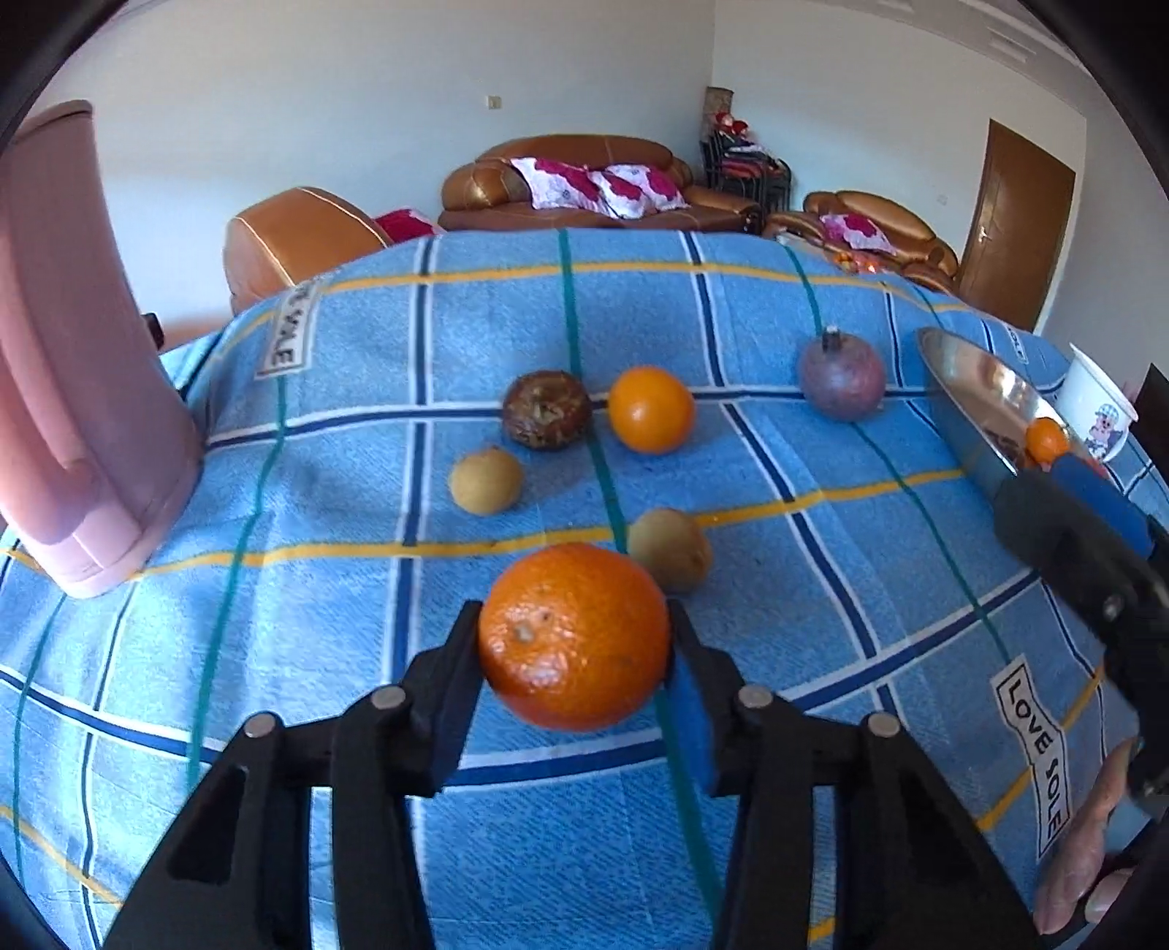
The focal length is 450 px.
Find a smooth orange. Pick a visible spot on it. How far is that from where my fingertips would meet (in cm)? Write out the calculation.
Where the fingertips would meet: at (570, 616), depth ≈ 13.1 cm
Smooth orange: at (651, 410), depth ≈ 17.7 cm
Ahead = object depth − fingertip depth = 17.7 − 13.1 = 4.6 cm
Right of the fingertips ≈ 3.3 cm
Down from the fingertips ≈ -7.1 cm
Straight-line distance = √(ahead² + right² + down²) = √(4.6² + 3.3² + (-7.1)²) = 9.1 cm
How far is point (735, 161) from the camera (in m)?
2.72
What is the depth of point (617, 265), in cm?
22.4
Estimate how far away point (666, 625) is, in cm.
9.9
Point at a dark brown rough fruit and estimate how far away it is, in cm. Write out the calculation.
Location: (546, 410)
Edge pixels: (501, 410), (591, 410)
Apparent span = 591 − 501 = 90 px
Physical span ≈ 3.9 cm
Depth = focal length × physical span ÷ apparent span = 450 × 3.9 ÷ 90 = 19.5 cm
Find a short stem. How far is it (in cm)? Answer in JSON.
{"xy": [832, 340], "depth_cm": 18.8}
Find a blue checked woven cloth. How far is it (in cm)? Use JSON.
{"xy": [804, 622], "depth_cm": 13.7}
